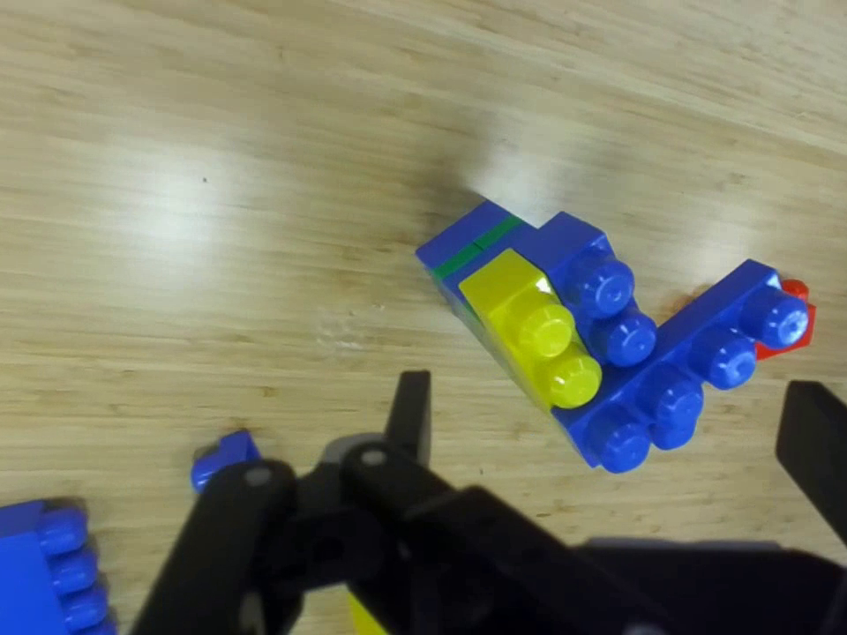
- Need depth of the yellow brick located at <523, 314> from the camera. Reply in plain English.
- Around 27.3cm.
